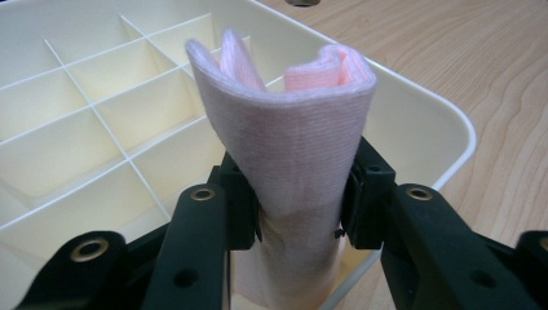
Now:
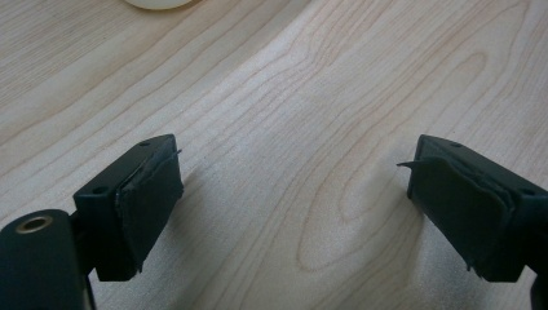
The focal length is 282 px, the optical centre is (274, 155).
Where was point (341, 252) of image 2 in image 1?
out of view
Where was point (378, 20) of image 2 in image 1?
out of view
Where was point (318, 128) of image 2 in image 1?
out of view
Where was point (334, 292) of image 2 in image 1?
out of view
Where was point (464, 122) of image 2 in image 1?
out of view
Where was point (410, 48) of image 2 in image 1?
out of view
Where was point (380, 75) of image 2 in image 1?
out of view
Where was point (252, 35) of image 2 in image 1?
out of view
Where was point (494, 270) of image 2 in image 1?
on the gripper
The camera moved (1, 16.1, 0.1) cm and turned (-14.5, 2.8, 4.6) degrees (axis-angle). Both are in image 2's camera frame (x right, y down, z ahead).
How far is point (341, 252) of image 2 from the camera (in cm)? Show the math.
Same point in image 1: out of view, so can't triangulate
Depth by eye ≈ 9.2 cm
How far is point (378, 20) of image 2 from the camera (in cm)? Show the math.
Same point in image 1: out of view, so can't triangulate
Depth by eye ≈ 13.7 cm
